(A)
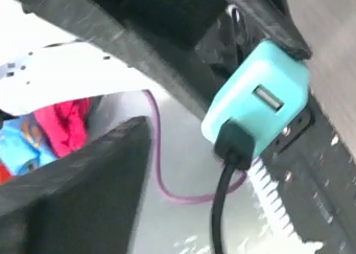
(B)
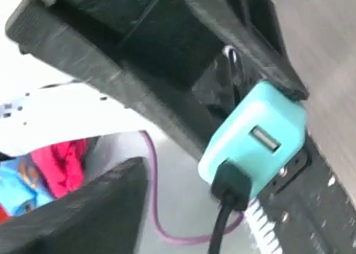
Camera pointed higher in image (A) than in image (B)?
no
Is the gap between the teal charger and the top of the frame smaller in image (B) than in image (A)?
no
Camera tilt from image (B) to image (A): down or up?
down
